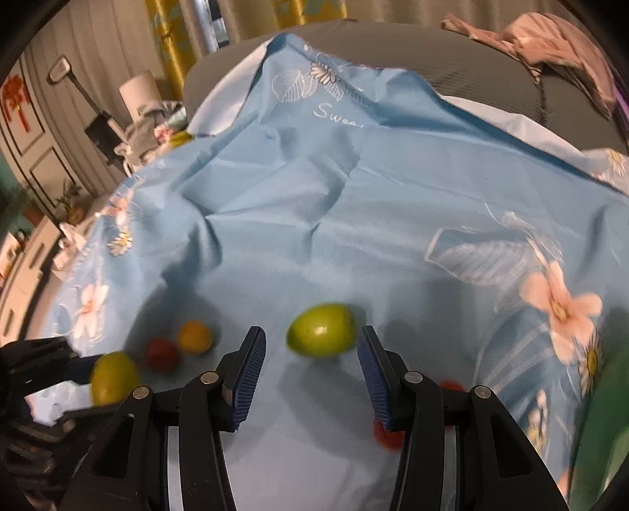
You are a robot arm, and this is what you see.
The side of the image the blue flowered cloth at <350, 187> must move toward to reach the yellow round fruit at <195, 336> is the left.
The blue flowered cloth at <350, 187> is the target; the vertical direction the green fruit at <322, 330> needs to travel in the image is up.
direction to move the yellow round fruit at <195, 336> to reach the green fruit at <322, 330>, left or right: right
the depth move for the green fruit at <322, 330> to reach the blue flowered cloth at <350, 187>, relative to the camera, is farther
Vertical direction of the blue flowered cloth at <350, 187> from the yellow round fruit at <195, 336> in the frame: up
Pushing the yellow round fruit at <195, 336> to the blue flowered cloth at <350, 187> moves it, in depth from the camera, farther
